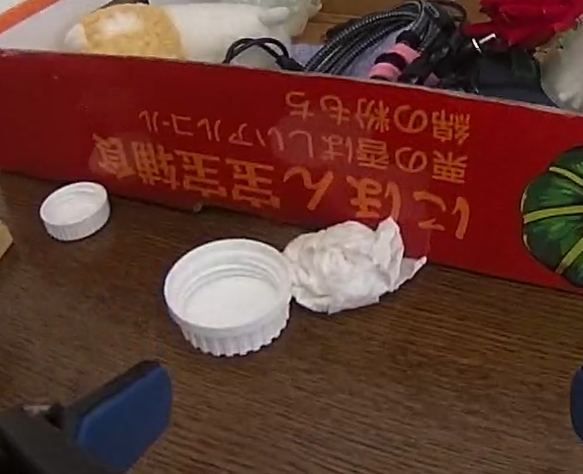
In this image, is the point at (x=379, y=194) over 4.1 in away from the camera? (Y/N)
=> Y
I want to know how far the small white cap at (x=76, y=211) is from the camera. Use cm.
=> About 24.6 cm.
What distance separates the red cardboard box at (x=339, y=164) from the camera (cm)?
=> Its depth is about 20.2 cm.
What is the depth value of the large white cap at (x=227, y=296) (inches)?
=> Maybe 7.6 in.
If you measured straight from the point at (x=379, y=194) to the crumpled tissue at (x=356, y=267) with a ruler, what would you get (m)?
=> I'd say 0.026 m.
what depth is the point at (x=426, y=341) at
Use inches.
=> It's roughly 7.5 in from the lens.
